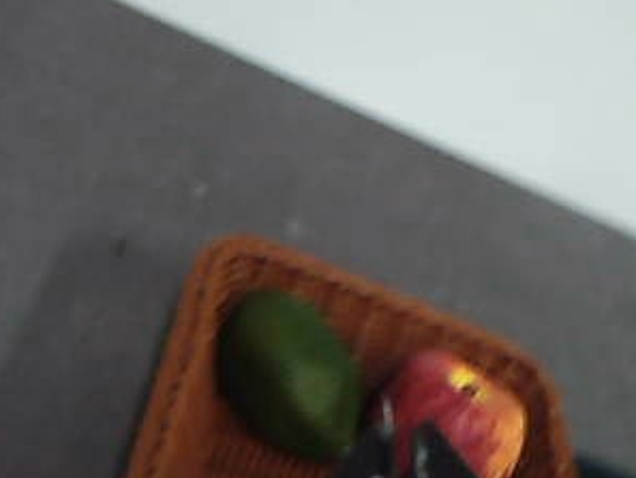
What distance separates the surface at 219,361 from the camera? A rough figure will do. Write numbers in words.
forty-five centimetres

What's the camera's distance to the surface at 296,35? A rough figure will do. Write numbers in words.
seventy-five centimetres

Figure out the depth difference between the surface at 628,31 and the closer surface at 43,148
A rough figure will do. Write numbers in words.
fifteen centimetres

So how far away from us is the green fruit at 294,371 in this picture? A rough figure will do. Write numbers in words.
forty-three centimetres

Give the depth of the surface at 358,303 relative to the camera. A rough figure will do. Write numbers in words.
forty-nine centimetres

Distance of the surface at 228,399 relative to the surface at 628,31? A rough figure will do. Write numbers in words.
forty-five centimetres

